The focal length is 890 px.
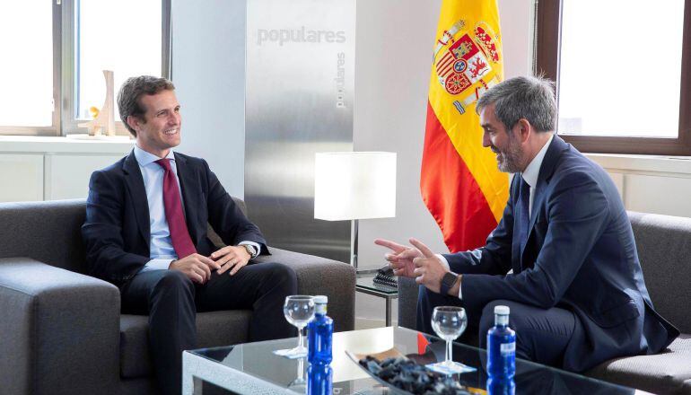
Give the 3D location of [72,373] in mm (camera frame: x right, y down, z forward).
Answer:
(-800, 514, 2617)

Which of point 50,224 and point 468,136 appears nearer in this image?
point 50,224

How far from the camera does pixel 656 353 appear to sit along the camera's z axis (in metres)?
2.57

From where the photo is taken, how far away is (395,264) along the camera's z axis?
2.83m

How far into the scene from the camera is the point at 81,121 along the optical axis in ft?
19.0

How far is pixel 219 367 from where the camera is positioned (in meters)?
2.24

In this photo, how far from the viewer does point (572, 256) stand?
2.46 metres

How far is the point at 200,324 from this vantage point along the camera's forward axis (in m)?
2.88

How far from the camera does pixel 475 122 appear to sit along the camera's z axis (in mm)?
3914

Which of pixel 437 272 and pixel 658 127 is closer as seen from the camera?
pixel 437 272

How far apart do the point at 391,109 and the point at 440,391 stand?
9.90ft

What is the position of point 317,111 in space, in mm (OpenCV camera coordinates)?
(-133, -404, 4215)

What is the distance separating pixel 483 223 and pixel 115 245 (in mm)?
1640

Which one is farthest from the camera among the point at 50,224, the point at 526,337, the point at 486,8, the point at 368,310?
the point at 368,310

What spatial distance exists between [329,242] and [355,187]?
78 cm

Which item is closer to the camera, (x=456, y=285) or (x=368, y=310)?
(x=456, y=285)

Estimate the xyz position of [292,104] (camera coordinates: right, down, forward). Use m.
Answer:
(-0.25, -0.43, 4.14)

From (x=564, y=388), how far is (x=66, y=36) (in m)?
4.59

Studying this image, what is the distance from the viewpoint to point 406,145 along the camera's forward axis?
4656 millimetres

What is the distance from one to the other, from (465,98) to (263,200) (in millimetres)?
1032

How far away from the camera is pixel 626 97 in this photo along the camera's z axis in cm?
408

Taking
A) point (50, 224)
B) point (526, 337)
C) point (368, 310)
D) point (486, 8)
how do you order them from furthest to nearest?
point (368, 310)
point (486, 8)
point (50, 224)
point (526, 337)

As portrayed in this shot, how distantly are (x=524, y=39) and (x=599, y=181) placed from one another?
1.99 metres
